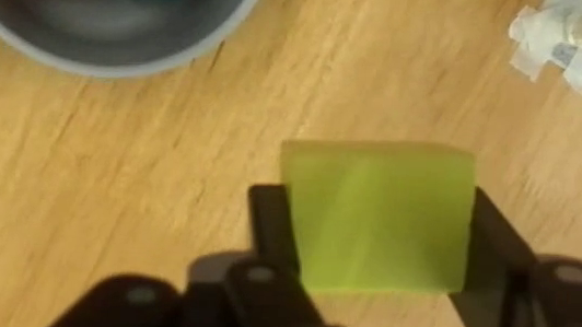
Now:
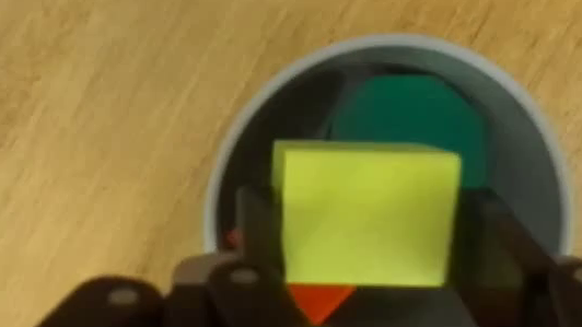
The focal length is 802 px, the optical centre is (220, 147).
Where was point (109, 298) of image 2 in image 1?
on the gripper
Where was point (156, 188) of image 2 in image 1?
out of view
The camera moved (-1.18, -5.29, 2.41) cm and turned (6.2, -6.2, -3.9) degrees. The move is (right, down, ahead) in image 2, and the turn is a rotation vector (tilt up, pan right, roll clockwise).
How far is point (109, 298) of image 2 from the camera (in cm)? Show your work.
Match in image 1: it moves with the camera, so can't triangulate
Depth ≈ 11.7 cm
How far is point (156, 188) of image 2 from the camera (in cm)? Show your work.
Match in image 1: out of view, so can't triangulate
Depth ≈ 23.7 cm
